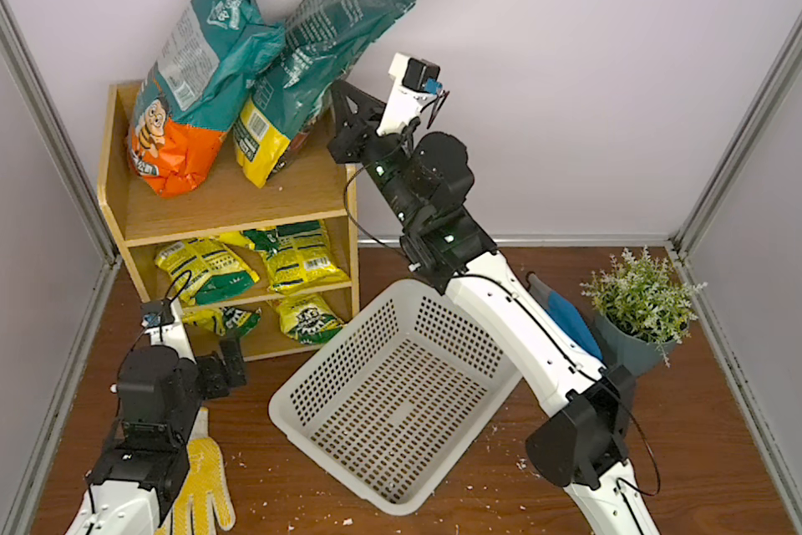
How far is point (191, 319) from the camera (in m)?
1.040
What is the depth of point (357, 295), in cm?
97.6
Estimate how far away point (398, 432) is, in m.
0.965
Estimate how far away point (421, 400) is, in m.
0.999
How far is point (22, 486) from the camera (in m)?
0.977
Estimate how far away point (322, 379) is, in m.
0.955
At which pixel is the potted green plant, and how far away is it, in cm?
(643, 308), 91.4 cm
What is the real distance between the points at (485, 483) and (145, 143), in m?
0.684
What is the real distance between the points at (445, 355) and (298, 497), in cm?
34.3
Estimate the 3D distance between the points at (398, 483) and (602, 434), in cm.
36.0
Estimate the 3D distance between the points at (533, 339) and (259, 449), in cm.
50.9
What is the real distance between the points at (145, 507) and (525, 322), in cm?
41.7
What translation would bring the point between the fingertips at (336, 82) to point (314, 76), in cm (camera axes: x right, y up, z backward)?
-2.8, 1.1, -0.9
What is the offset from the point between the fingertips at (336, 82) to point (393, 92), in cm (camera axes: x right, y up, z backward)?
6.7, -3.5, 6.7
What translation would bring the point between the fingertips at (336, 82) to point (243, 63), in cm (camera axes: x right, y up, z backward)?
-11.0, 1.4, 2.5
